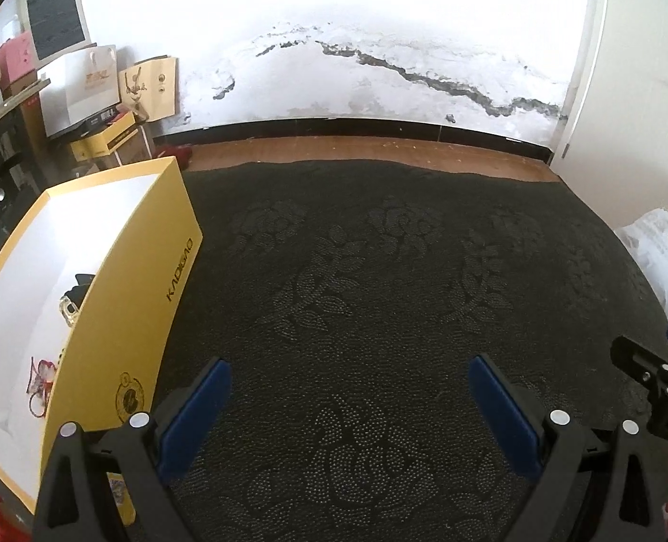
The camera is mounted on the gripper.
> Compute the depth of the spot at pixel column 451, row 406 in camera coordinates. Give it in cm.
The camera is 19.9 cm from the spot at pixel column 451, row 406.
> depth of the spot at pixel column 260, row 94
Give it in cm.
The camera is 130.4 cm from the spot at pixel column 260, row 94.
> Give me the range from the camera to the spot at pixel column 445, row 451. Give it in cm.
That's 17.5 cm.
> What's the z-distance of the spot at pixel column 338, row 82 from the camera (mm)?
1267 mm from the camera.
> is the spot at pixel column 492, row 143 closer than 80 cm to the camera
No
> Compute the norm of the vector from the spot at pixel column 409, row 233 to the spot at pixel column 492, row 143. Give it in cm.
Estimated: 160.1 cm.
